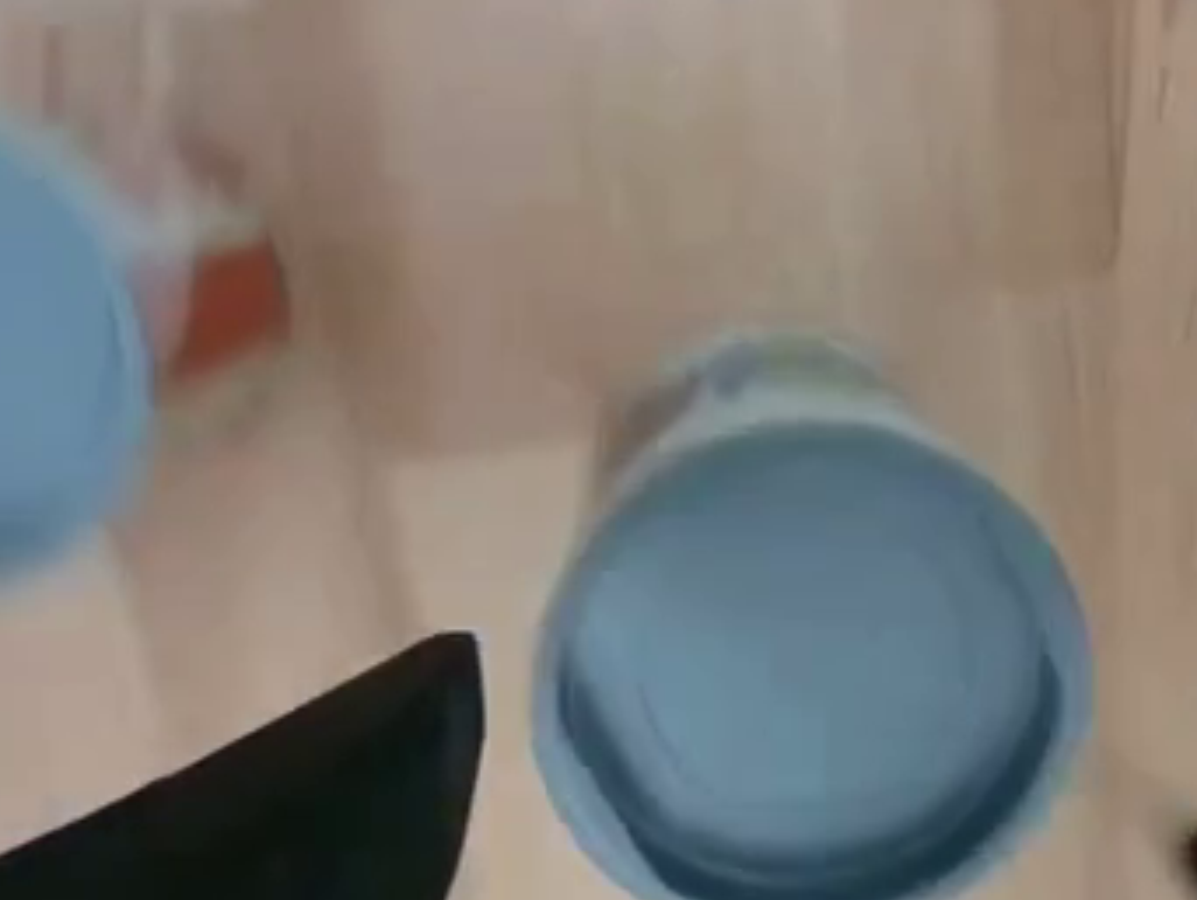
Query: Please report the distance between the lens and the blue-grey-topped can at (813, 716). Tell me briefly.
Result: Looking through the camera, the blue-grey-topped can at (813, 716) is about 13.6 cm away.
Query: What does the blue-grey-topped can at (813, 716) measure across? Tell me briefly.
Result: The real width of the blue-grey-topped can at (813, 716) is roughly 6.3 cm.
